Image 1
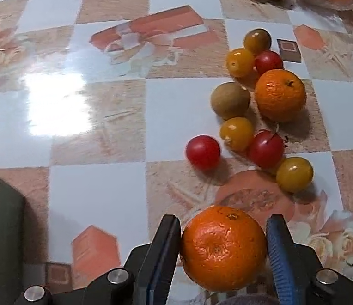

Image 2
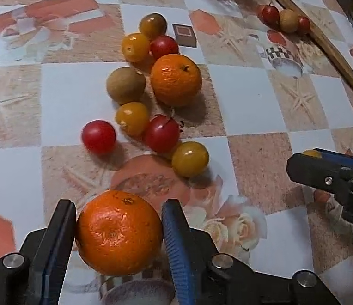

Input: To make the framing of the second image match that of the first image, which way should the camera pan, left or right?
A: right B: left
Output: B
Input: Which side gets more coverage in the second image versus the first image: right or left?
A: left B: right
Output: B
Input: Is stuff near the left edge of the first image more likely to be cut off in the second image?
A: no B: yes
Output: B
